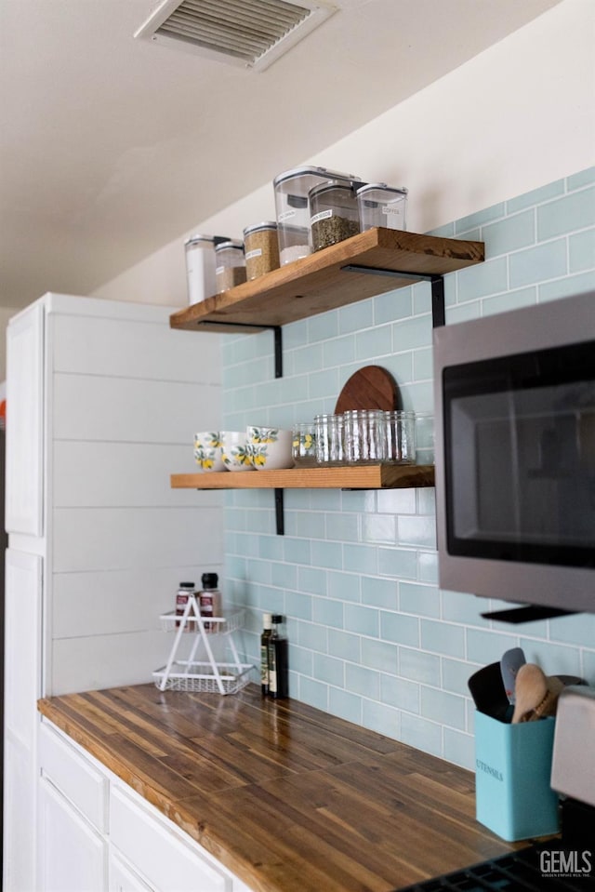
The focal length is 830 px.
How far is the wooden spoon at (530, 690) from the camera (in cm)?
144.2
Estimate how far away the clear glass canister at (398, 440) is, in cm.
185.3
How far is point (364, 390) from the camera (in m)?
2.094
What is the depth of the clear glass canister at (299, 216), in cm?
194.5
